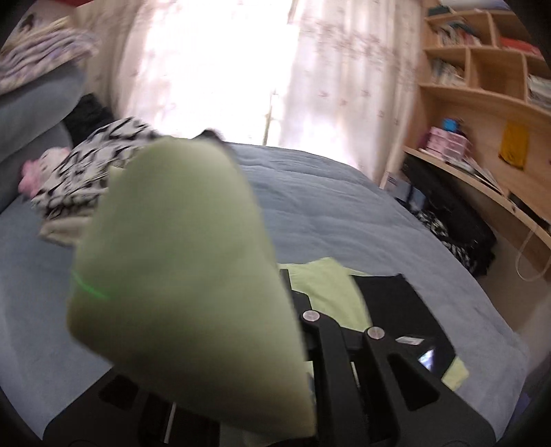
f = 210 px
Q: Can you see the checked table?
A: No.
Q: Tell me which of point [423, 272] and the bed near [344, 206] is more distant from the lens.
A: The bed near [344, 206].
